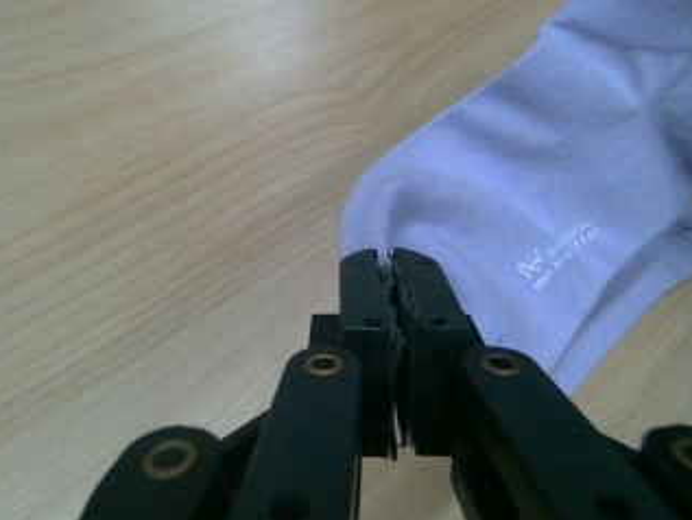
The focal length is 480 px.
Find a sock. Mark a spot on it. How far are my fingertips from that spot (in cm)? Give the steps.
Where the fingertips would meet: at (376, 293), depth ~ 11.4 cm
Sock: at (629, 121), depth ~ 14.7 cm
Ahead = object depth - fingertip depth = 14.7 - 11.4 = 3.3 cm
Right of the fingertips ~ 8.2 cm
Down from the fingertips ~ -5.2 cm
Straight-line distance = sqrt(ahead**2 + right**2 + down**2) = sqrt(3.3**2 + 8.2**2 + (-5.2)**2) = 10.3 cm
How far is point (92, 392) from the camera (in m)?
0.171
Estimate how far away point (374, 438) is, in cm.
7.9
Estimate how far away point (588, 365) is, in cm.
18.5
